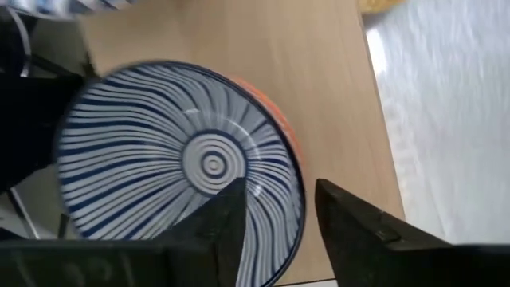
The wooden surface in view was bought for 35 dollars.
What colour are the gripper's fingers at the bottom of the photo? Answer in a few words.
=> Black
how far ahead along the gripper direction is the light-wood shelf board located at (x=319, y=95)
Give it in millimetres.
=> About 85 mm.
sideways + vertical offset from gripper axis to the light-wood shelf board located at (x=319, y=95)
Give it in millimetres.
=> 33 mm right; 25 mm up.
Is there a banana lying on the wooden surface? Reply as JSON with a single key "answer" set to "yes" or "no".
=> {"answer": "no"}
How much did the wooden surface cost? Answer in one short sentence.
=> The wooden surface cost 35 dollars.
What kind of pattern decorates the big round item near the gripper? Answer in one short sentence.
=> It has dark blue and white stripes radiating out from rings at its centre.
